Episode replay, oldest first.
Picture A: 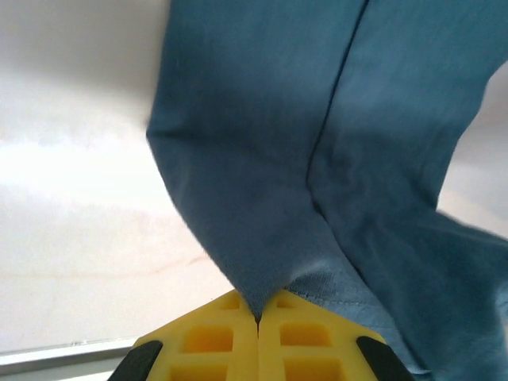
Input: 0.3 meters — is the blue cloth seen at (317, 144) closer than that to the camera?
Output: Yes
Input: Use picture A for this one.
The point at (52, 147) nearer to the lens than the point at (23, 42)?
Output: No
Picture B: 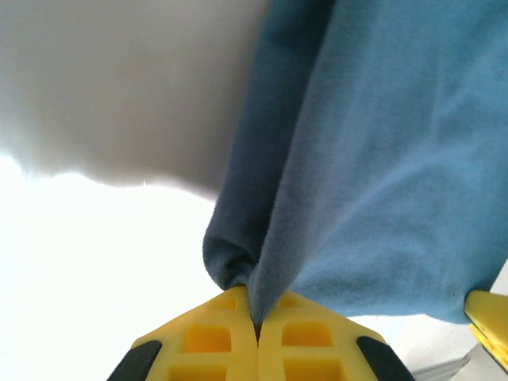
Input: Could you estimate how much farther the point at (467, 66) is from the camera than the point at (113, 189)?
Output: ~0.029 meters
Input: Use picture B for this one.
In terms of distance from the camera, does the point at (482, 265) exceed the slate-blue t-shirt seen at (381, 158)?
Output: Yes
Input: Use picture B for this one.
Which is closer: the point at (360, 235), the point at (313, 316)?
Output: The point at (313, 316)
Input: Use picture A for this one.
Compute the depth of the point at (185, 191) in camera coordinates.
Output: ~0.130 meters
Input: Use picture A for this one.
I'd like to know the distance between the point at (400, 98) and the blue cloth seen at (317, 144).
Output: ~0.059 meters
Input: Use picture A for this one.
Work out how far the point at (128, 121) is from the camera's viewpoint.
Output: ~0.139 meters
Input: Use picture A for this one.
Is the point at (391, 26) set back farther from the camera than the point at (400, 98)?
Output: No
